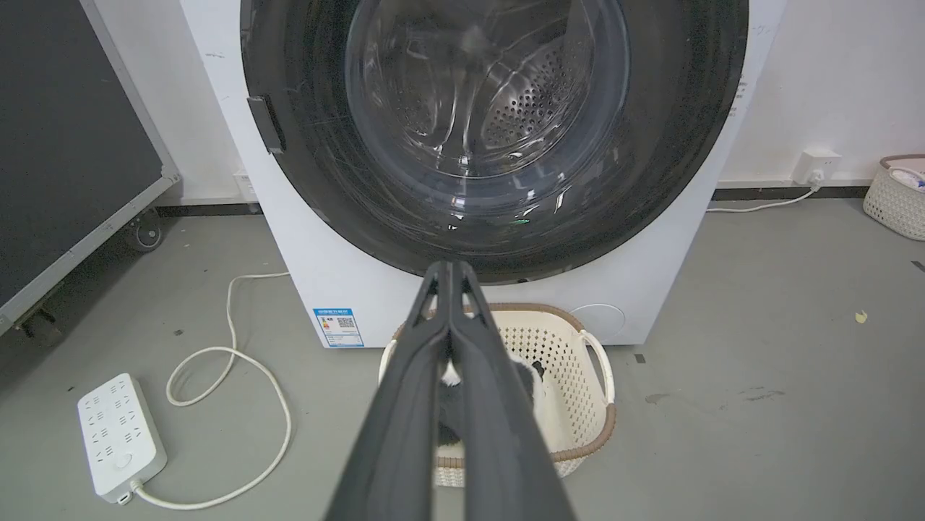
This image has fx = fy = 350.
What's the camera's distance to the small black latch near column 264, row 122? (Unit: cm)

36.2cm.

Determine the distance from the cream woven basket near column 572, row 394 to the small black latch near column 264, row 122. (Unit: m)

0.540m.

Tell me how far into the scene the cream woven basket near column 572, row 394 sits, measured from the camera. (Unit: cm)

53.2cm.

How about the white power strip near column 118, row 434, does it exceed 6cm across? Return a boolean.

True

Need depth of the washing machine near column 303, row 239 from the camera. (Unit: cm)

50.8cm.

